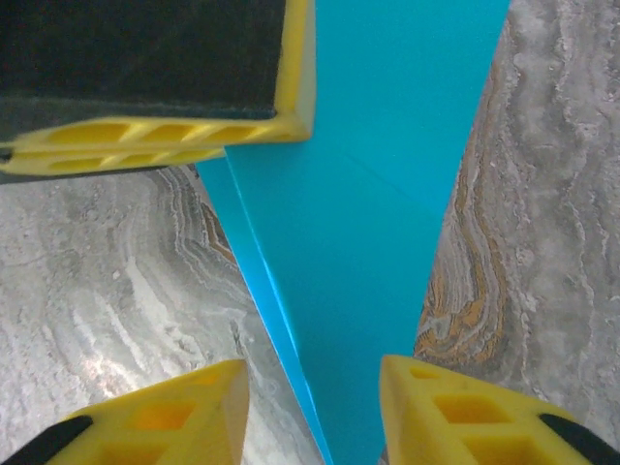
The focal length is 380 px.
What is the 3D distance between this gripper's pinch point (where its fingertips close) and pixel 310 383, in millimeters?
31

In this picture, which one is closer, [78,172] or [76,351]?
[78,172]

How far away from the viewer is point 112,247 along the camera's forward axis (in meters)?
0.135

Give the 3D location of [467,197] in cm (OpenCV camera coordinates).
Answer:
(5.5, -1.3, 13.3)

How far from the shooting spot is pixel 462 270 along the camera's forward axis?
12.9 centimetres

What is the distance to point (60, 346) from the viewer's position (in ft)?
0.425

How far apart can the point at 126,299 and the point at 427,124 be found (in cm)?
12.3

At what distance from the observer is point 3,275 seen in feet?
0.441

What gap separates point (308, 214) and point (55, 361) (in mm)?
101

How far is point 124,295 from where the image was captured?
13.2 cm

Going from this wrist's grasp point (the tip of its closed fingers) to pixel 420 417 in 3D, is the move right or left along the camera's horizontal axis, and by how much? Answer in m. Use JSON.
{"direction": "right", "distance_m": 0.017}

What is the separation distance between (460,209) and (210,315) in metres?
0.094

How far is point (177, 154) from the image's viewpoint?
0.279ft

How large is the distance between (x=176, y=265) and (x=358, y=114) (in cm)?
8.3

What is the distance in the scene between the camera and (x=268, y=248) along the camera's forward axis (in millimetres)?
125

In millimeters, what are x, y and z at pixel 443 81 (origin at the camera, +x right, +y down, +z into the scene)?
(48, -55, 136)

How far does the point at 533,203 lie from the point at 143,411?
0.133 metres

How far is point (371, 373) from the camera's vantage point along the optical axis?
123 mm

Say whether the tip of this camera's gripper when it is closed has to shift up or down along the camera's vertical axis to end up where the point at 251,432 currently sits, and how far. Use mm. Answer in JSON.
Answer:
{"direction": "down", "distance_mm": 30}

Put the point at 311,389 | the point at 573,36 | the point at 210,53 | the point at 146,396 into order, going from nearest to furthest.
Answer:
1. the point at 210,53
2. the point at 146,396
3. the point at 311,389
4. the point at 573,36

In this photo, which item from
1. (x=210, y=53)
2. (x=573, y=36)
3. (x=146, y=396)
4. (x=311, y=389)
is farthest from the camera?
(x=573, y=36)

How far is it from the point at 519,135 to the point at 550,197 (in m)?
0.025

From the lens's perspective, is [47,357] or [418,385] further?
[47,357]

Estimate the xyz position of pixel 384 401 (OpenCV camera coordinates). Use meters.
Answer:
(0.017, 0.040, 0.089)

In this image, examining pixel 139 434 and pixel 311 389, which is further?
pixel 311 389

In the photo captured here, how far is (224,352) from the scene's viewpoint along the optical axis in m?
0.127

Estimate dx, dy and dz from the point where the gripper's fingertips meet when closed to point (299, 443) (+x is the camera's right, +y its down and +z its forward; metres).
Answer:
(-0.005, 0.033, 0.029)
